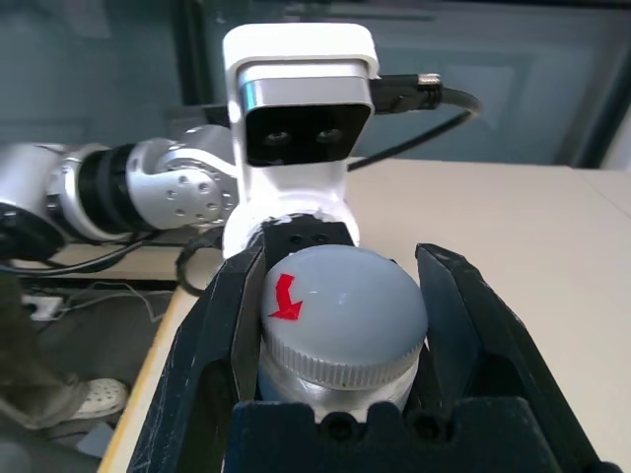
Q1. Is the distance from the camera to point (216, 142) greater than the distance to point (242, 377)? (yes/no)
A1. Yes.

Q2. How far is point (297, 169) located from point (296, 188) (millimetres)?
A2. 14 mm.

Q3. Measure the straight-line distance from point (216, 142) to point (242, 377). Report lengths in millimetres.
A3. 190 mm.

